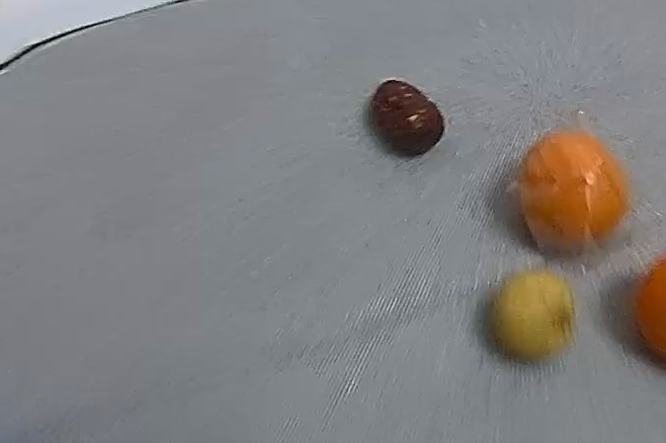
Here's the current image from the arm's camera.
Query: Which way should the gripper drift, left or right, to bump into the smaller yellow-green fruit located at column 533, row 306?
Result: Right.
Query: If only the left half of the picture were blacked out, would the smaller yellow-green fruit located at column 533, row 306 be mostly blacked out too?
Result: No.
